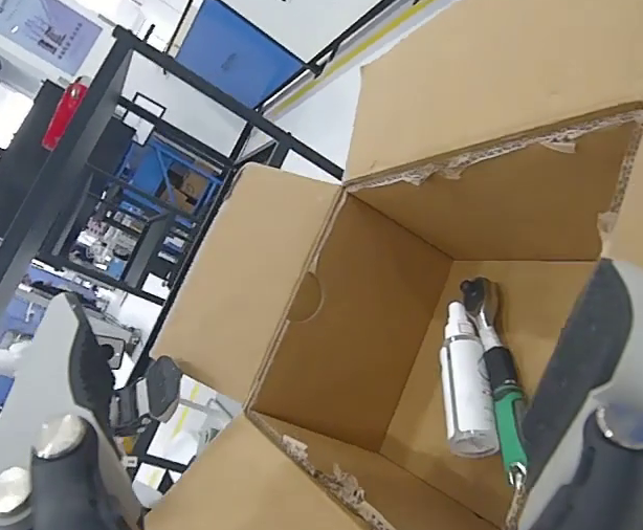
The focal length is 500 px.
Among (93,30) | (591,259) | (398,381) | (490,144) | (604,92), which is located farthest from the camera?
(93,30)

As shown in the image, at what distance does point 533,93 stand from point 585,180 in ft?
0.20

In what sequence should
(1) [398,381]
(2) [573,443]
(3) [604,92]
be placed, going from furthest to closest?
(1) [398,381] → (3) [604,92] → (2) [573,443]

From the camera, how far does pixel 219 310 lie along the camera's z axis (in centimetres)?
52.0

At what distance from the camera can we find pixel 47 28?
11.255 ft

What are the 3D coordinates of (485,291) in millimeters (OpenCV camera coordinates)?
(148, 28, 452)

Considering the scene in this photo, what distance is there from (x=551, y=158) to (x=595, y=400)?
0.771 feet

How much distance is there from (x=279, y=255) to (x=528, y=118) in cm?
27.6

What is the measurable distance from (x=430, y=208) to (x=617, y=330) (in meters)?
0.36

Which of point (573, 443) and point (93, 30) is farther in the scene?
point (93, 30)

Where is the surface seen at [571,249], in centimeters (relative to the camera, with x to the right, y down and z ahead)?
(19.8, -0.9, 39.0)

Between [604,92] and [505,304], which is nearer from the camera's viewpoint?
[604,92]

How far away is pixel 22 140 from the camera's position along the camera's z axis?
2984mm

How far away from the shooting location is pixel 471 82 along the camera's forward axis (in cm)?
33.4

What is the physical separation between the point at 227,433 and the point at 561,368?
1.277 feet

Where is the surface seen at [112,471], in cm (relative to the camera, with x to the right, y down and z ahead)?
(-3.3, 3.3, 8.3)

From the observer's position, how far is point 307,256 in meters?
0.47

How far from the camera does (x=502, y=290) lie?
1.522ft

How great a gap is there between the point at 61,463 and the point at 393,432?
1.501ft

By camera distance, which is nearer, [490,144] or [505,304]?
[490,144]

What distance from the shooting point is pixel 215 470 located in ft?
1.33

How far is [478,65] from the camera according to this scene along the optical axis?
13.03 inches

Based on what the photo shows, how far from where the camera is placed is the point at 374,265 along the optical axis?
486 millimetres
